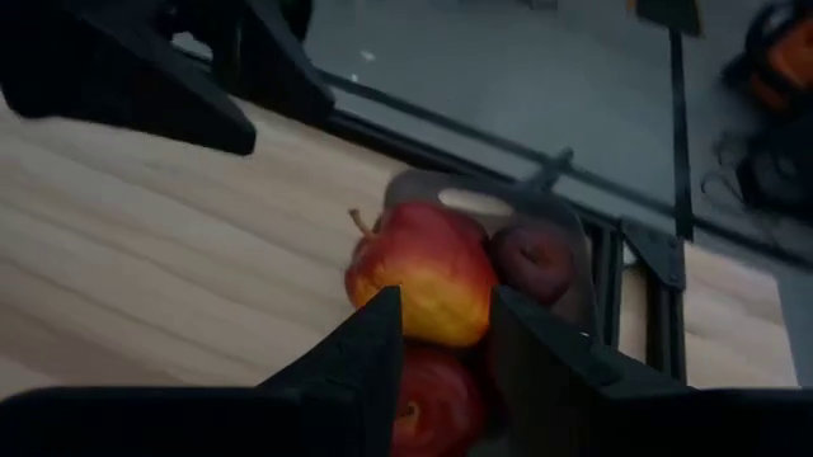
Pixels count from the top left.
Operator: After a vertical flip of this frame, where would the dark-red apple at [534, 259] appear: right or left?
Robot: right
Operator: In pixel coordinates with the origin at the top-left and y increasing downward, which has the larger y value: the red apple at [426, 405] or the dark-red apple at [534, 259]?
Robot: the red apple
